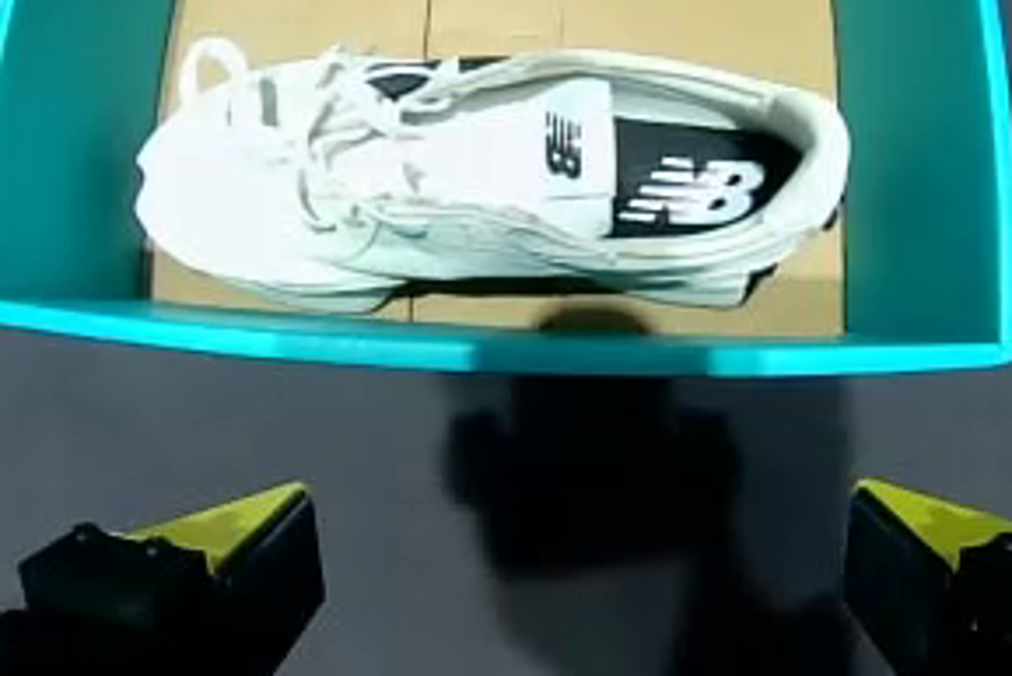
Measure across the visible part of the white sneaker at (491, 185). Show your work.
Physical span ≈ 7.5 cm
Edge pixels: (488, 277), (496, 60)
Apparent span = √((496 - 488)² + (277 - 60)²) = 217 px
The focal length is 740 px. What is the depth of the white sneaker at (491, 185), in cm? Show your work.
Distance from the camera = focal length × physical span / apparent span = 740 × 7.5 / 217 = 25.6 cm
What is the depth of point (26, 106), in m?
0.224
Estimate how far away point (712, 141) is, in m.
0.306
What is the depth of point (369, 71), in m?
0.273
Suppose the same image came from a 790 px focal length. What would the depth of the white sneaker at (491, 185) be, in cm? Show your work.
Distance from the camera = focal length × physical span / apparent span = 790 × 7.5 / 217 = 27.3 cm
